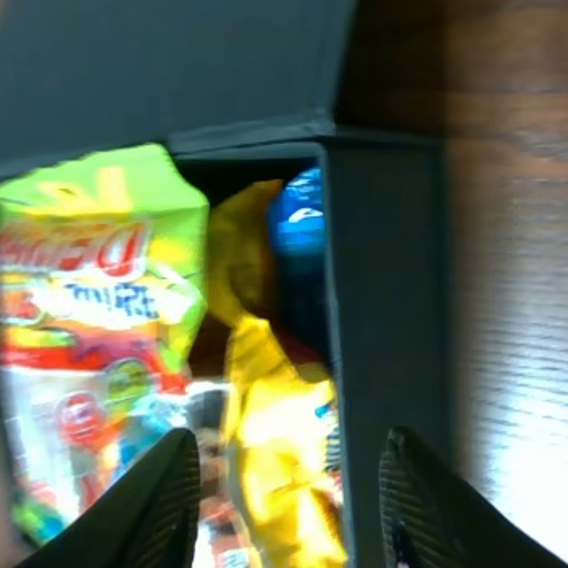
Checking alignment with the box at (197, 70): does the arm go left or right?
left
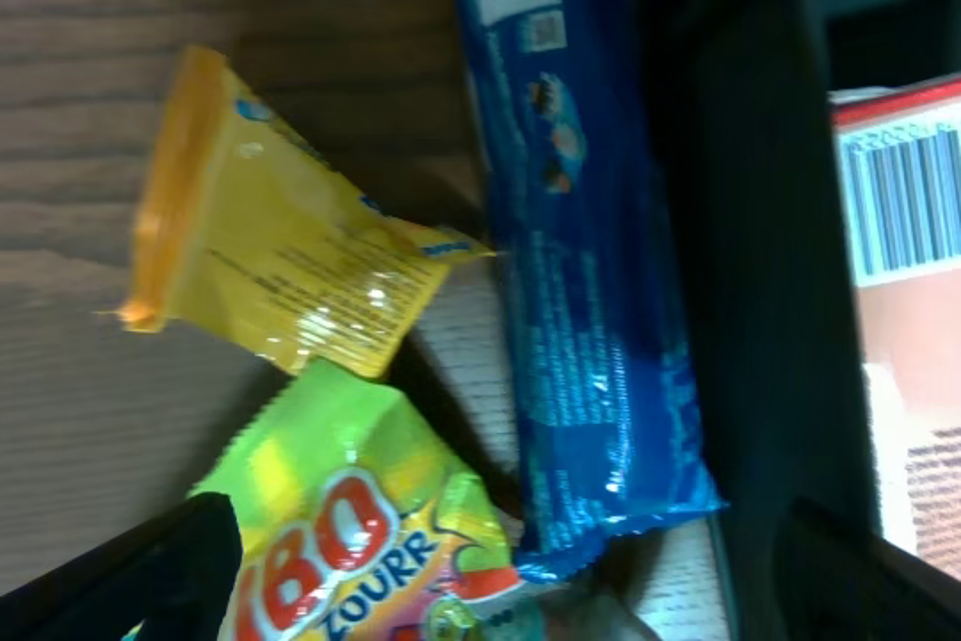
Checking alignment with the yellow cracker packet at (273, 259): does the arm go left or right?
left
